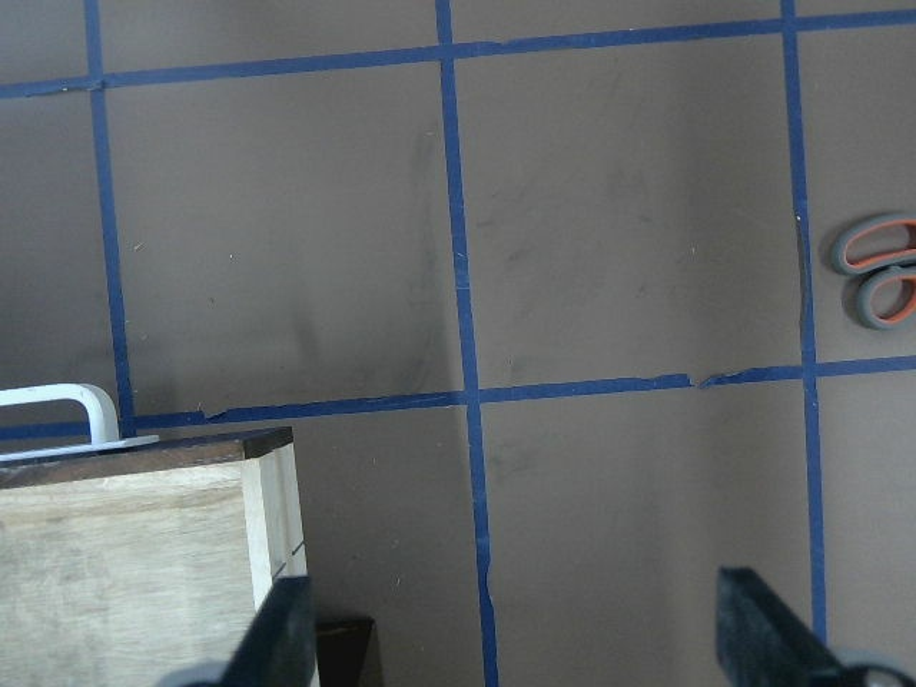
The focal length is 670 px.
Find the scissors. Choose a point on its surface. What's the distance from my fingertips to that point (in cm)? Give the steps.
Where the fingertips would meet: at (510, 585), depth ≈ 16.0 cm
Scissors: at (892, 265), depth ≈ 45.8 cm
Ahead = object depth - fingertip depth = 45.8 - 16.0 = 29.8 cm
Right of the fingertips ≈ 28.7 cm
Down from the fingertips ≈ -11.4 cm
Distance = sqrt(ahead^2 + right^2 + down^2) = sqrt(29.8^2 + 28.7^2 + (-11.4)^2) = 42.9 cm
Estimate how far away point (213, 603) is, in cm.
35.1
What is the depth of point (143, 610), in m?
0.351
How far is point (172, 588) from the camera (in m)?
0.351
